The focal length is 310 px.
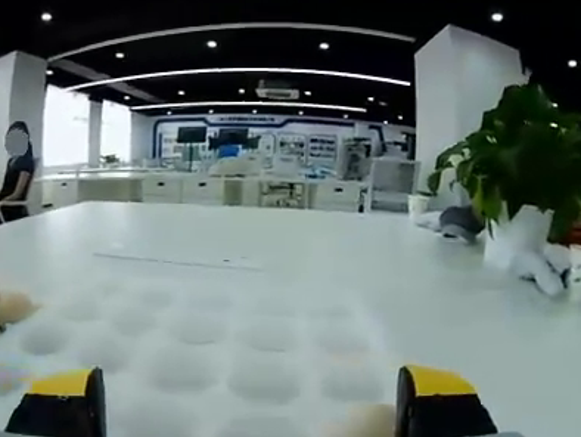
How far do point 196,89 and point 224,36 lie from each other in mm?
1608

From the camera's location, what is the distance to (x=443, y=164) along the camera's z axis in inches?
26.37

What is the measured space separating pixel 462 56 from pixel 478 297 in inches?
135.68

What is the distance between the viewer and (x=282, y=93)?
5.452 meters

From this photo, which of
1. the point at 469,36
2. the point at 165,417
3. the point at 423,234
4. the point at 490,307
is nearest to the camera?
the point at 165,417

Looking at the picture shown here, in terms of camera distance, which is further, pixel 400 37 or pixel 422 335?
pixel 400 37

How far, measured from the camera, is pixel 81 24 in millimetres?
2839

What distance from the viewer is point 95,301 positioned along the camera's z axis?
236mm

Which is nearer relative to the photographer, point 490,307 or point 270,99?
point 490,307

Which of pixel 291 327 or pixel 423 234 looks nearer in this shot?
pixel 291 327

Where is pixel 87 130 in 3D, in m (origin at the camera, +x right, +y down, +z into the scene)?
(-3.882, -1.768, 4.964)

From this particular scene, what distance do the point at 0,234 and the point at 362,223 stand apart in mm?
961

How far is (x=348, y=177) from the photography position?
3.474 meters

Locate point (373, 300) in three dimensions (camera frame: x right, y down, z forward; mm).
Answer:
(107, 102, 375)

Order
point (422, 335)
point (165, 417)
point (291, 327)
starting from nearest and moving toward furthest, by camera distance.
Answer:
point (165, 417)
point (291, 327)
point (422, 335)

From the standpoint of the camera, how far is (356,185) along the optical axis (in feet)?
9.189

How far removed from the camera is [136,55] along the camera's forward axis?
4.365m

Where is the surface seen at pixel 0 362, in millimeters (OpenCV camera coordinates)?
(-186, 95, 120)

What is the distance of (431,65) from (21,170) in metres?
4.401

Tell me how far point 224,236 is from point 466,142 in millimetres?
554

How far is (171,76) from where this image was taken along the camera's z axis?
5.089 meters

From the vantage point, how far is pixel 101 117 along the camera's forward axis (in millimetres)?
4917

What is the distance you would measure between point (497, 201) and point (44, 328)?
2.038ft
